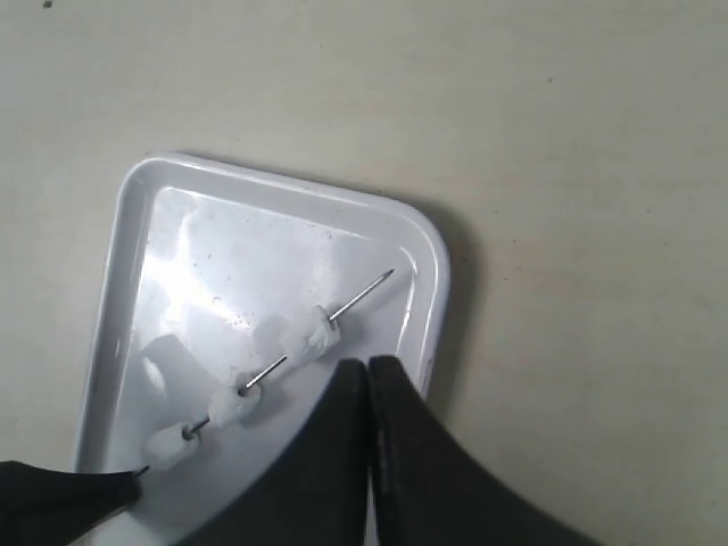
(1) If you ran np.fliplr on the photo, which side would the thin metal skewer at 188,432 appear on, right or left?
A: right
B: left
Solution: A
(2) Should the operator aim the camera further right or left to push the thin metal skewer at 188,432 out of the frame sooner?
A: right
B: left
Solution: A
